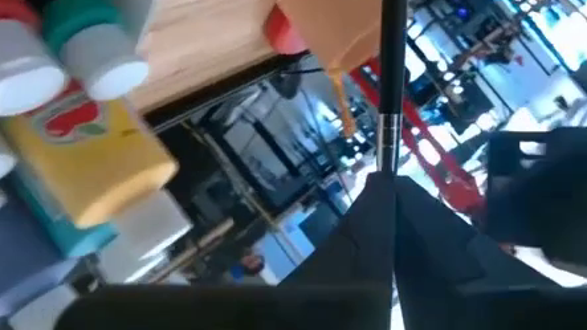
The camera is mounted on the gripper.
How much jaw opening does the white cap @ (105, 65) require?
Approximately 2.7 centimeters
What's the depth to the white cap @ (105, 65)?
Approximately 17.0 centimeters
